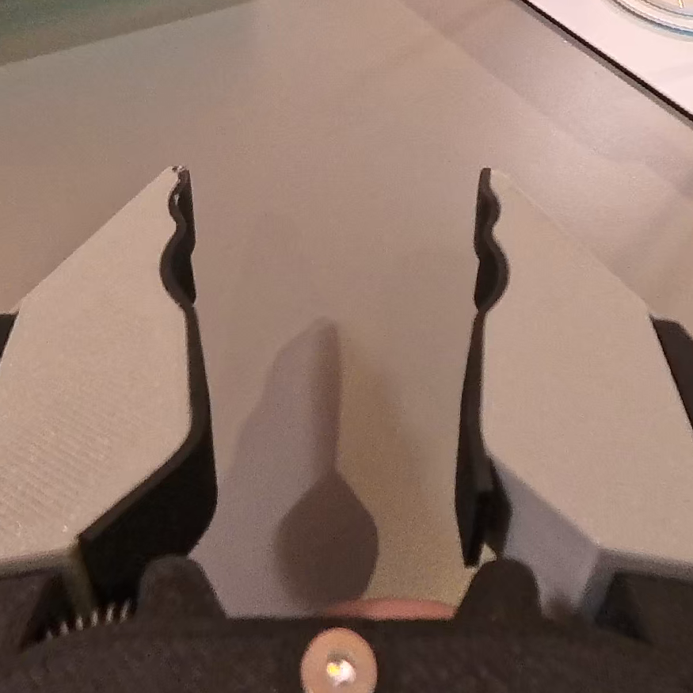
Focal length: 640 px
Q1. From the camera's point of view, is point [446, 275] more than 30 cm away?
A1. No

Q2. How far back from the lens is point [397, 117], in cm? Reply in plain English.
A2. Judging by eye, point [397, 117] is 25.8 cm from the camera.

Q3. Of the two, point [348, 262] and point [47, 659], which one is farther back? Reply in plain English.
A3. In terms of distance to the camera, between point [348, 262] and point [47, 659] the larger belongs to point [348, 262].

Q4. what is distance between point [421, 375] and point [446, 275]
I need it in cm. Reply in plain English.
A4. The straight-line distance between point [421, 375] and point [446, 275] is 4.1 cm.

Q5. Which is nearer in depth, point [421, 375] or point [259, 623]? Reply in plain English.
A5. Checking point [421, 375] against point [259, 623], the one with less depth is point [259, 623].

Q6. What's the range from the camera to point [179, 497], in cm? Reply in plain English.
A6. Relative to the camera, point [179, 497] sits at a depth of 7.5 cm.

